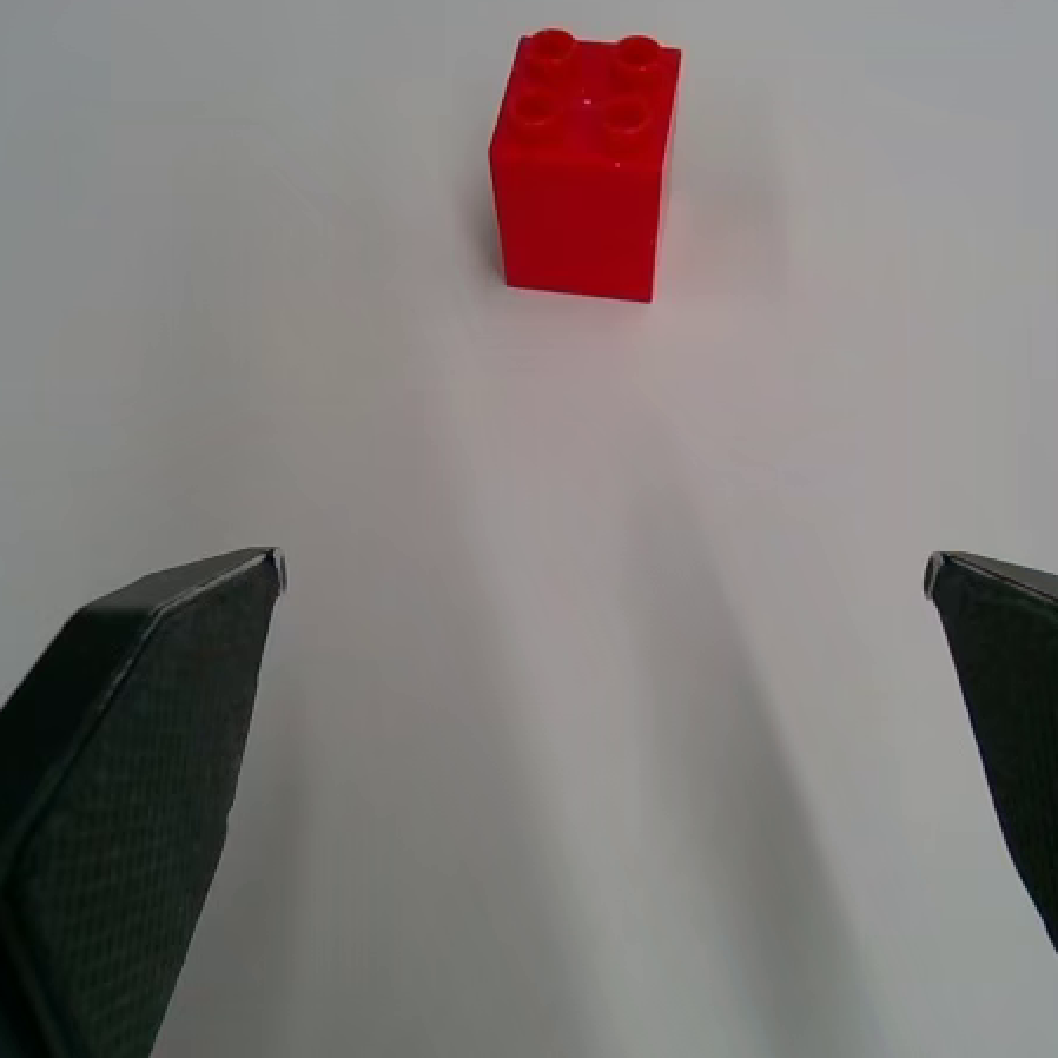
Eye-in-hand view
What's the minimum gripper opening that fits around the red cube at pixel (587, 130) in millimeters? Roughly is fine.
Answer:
31 millimeters
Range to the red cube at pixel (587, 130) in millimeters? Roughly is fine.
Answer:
162 millimeters
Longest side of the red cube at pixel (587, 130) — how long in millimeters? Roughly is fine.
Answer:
46 millimeters
